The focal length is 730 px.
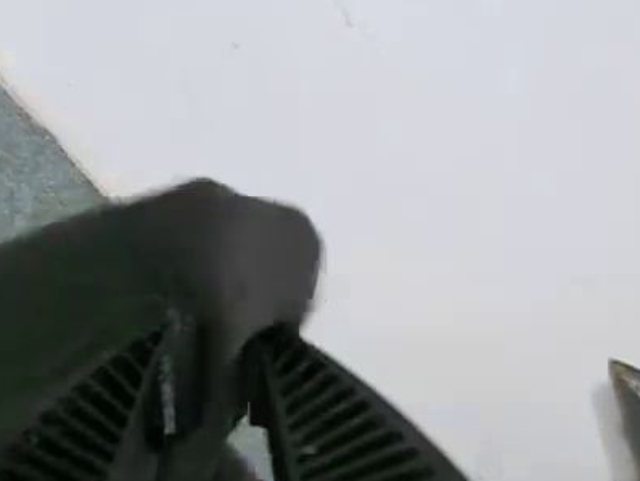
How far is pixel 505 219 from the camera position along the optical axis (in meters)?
0.475

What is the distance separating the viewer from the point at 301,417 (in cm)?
9.9

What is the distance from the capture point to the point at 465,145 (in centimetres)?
47.4

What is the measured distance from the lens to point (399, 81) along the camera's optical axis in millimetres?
473

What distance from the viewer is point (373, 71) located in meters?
0.473

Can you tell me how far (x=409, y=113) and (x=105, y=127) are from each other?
19.9cm

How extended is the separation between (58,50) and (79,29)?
0.78 inches

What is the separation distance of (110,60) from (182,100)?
0.056 metres

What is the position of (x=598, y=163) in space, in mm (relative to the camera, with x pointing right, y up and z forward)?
(170, 48, 476)

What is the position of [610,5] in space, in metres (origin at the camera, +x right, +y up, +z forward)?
(0.178, 0.145, 0.475)

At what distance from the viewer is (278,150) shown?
0.473 m

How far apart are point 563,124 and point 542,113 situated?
0.014 metres

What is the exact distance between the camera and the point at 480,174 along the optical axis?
1.556 ft

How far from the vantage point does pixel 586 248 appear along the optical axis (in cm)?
47.7
